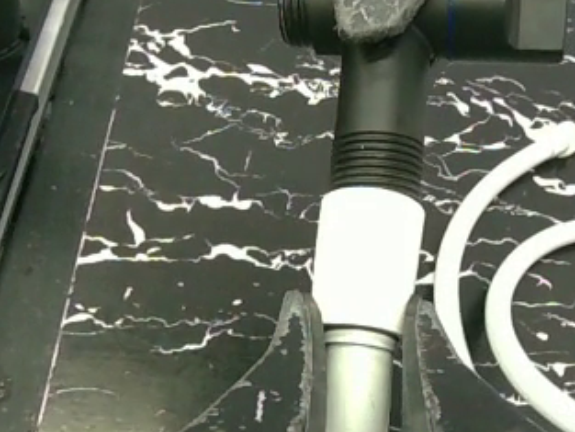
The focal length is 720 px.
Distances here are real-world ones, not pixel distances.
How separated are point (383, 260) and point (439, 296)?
0.265 metres

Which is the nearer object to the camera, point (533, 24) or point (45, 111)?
point (533, 24)

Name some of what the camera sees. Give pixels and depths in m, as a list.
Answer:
- black fitting [379,100]: 0.146 m

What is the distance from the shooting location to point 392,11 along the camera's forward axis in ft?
0.475

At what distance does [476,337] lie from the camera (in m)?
0.393

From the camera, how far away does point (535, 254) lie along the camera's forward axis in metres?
0.423

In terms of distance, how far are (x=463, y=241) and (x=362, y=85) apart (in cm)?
28.8

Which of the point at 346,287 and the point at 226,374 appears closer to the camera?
the point at 346,287

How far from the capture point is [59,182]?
16.44 inches

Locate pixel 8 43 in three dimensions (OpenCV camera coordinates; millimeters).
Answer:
(-153, -96, 421)

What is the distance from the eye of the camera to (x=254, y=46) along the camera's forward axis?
0.497 meters

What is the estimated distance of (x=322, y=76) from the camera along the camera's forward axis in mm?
494

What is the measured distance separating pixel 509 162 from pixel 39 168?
287 millimetres

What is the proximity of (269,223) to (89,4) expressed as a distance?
207 mm

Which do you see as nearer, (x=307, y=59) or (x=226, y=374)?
(x=226, y=374)

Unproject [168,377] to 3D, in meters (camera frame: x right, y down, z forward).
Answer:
(-0.055, 0.076, 0.350)

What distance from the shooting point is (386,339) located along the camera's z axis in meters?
0.136

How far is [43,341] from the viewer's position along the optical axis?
0.358 metres
